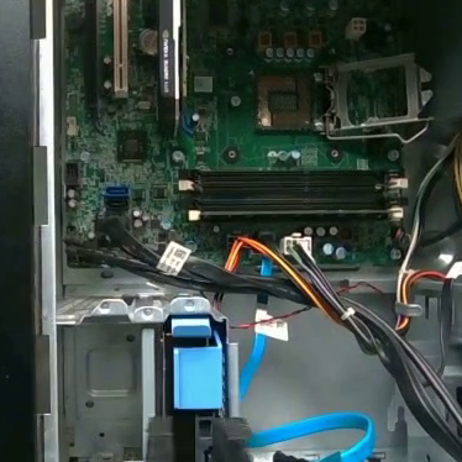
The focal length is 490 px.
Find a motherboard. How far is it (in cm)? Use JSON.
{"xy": [243, 95], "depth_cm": 35.3}
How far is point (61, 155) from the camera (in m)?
0.348
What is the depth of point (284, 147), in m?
0.353
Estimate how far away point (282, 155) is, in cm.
34.6
